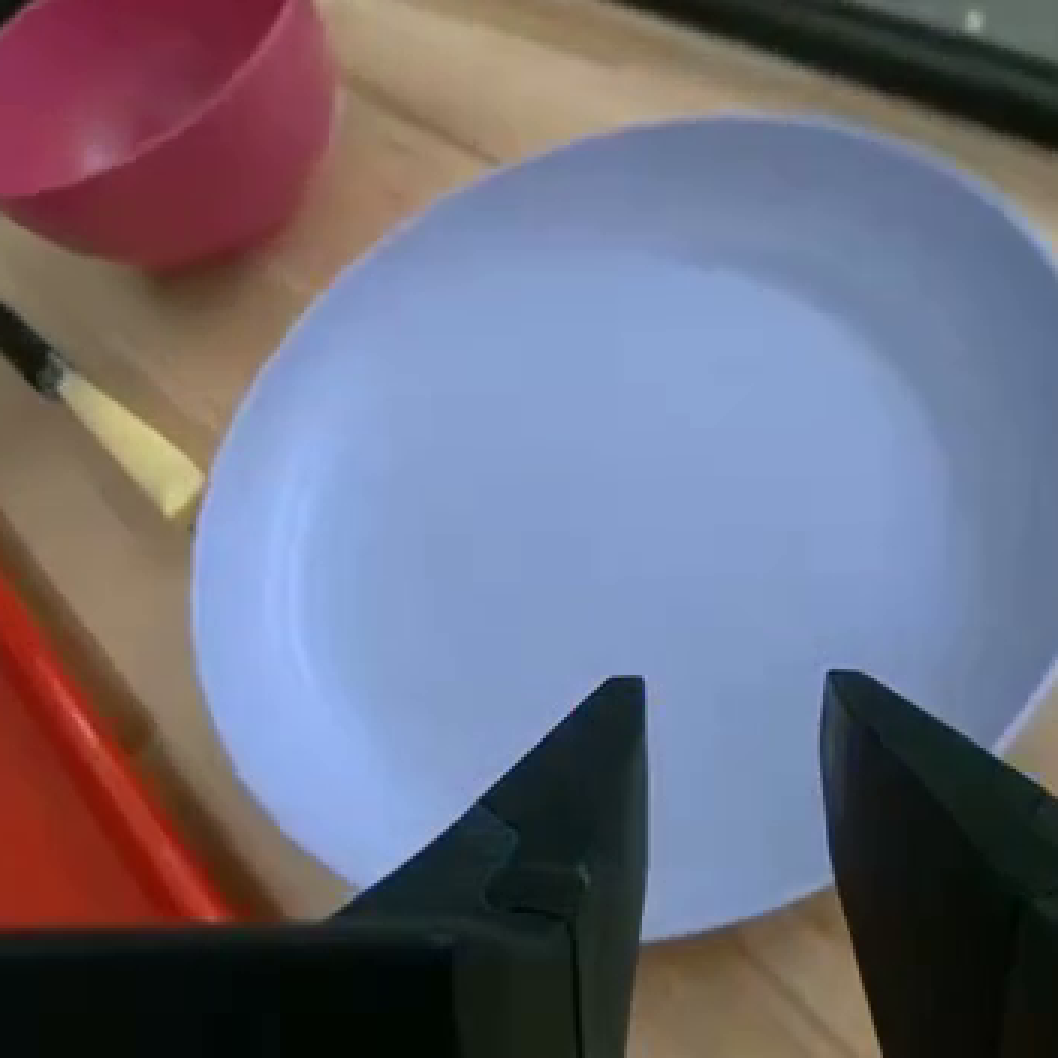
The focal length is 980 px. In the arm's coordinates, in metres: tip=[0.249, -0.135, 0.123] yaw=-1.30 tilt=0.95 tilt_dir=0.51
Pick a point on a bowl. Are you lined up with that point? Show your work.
Bowl: pixel (140, 107)
Where the gripper would land if it went straight down: (870, 928)
Offset right in the image ≈ -0.264 m
Offset up in the image ≈ 0.340 m
Image right, in the arm's axes = (cos(yaw), sin(yaw)) = (cos(-1.30), sin(-1.30)) = (0.267, -0.964)
Image up, in the arm's axes = (-sin(yaw), cos(yaw)) = (0.964, 0.267)
Move = offset right × image right + offset up × image up = -0.264 × (0.267, -0.964) + 0.340 × (0.964, 0.267) = (0.257, 0.345) m
New position = tip + move = (0.249, -0.135) + (0.257, 0.345) = (0.506, 0.210) m
Distance to move = √(0.257² + 0.345²) = 0.430 m
Lined up (within 0.02 m)? 0.430 ≥ 0.02, so no
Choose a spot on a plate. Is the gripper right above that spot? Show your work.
Plate: pixel (673, 432)
Where the gripper would land if it went straight down: (870, 928)
Offset right in the image ≈ -0.042 m
Offset up in the image ≈ 0.145 m
Image right, in the arm's axes = (cos(yaw), sin(yaw)) = (cos(-1.30), sin(-1.30)) = (0.267, -0.964)
Image up, in the arm's axes = (-sin(yaw), cos(yaw)) = (0.964, 0.267)
Move = offset right × image right + offset up × image up = -0.042 × (0.267, -0.964) + 0.145 × (0.964, 0.267) = (0.129, 0.079) m
New position = tip + move = (0.249, -0.135) + (0.129, 0.079) = (0.378, -0.056) m
Distance to move = √(0.129² + 0.079²) = 0.151 m
Lined up (within 0.02 m)? 0.151 ≥ 0.02, so no
